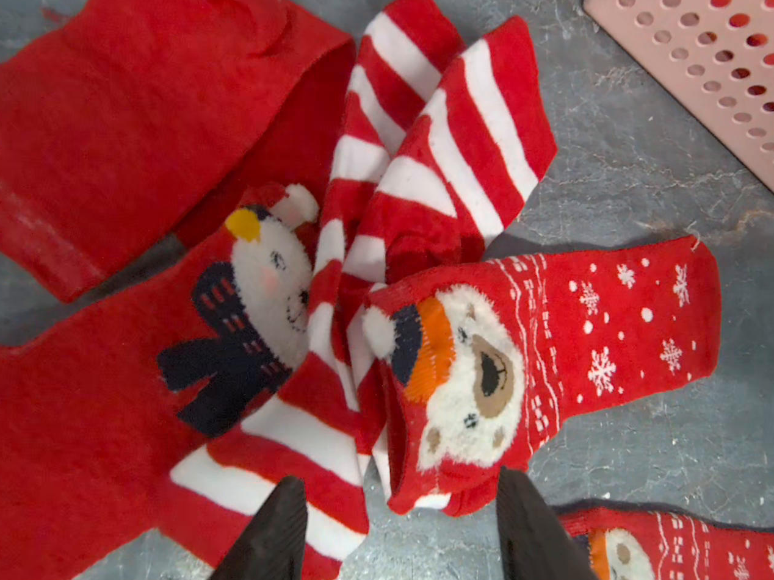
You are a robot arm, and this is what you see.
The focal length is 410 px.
the bear sock located at 536,359 L/R	right
axial distance tip to the bear sock located at 536,359 (cm)	9.3
